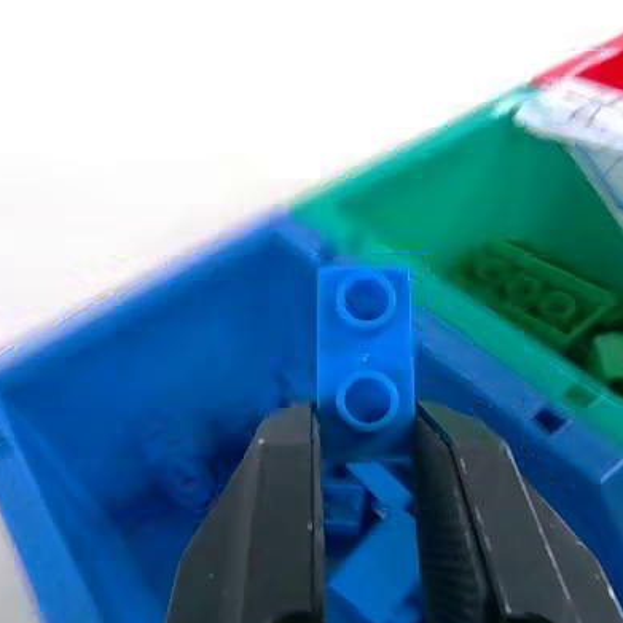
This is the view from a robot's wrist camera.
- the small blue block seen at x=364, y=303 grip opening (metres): 0.015
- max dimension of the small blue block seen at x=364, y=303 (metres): 0.030
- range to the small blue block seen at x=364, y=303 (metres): 0.102
